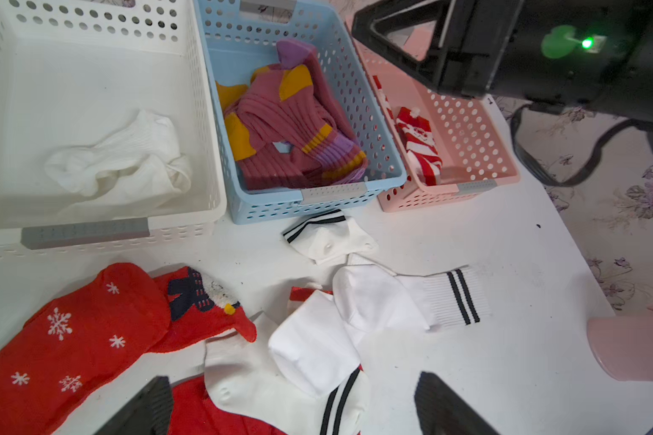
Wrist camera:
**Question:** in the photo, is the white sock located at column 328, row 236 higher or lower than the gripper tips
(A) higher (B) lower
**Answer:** A

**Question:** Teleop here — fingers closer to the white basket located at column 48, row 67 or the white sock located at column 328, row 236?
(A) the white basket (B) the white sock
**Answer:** B

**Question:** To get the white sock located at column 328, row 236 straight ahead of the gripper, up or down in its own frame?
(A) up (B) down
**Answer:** B

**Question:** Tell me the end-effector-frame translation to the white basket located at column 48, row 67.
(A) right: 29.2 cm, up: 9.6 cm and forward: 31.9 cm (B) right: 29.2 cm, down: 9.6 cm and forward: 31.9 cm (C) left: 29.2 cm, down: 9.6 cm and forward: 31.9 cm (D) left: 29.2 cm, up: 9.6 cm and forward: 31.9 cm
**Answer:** D

